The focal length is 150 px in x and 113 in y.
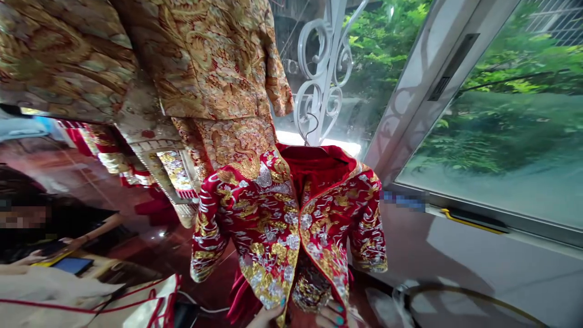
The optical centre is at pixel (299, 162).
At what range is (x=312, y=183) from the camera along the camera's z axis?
1.124ft

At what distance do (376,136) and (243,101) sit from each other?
20.23 inches

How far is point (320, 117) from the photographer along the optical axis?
0.345 metres

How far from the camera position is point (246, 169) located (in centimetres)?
29.9

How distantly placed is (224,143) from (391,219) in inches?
33.40

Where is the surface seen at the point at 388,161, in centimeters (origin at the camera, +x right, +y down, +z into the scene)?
(37.3, -0.6, 60.9)

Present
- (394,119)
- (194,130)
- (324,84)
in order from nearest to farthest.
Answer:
(324,84)
(194,130)
(394,119)

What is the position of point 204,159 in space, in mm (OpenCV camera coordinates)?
(-305, -12, 469)

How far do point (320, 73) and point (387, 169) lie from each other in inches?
22.11

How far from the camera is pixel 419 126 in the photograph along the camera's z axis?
48.9cm

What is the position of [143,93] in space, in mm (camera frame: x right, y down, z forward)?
(-376, -219, 350)

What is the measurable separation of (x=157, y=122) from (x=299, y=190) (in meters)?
0.457

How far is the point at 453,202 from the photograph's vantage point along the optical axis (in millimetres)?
584

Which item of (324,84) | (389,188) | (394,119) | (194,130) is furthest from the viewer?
(389,188)

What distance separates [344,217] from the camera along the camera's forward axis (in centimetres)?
40.8

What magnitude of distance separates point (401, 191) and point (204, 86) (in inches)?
34.38

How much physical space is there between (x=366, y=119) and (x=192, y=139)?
607mm

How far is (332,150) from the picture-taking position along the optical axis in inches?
14.02

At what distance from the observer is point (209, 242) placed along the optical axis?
36.9 cm

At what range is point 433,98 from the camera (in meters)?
0.427

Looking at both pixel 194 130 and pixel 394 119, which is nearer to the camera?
pixel 194 130

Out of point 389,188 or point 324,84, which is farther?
point 389,188
